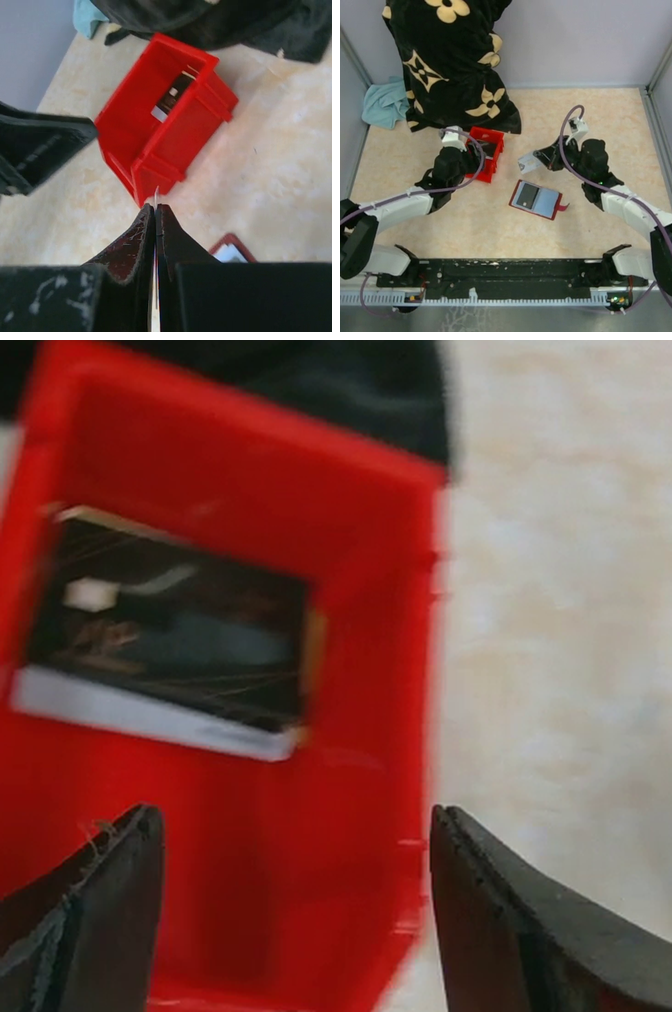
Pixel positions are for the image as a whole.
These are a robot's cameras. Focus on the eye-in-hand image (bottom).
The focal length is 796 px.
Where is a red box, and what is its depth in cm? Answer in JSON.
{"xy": [220, 889], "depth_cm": 25.5}
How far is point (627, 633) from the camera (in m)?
0.360
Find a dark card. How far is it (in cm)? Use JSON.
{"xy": [166, 641], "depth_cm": 25.2}
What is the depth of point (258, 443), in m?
0.226
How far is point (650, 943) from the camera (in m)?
0.087
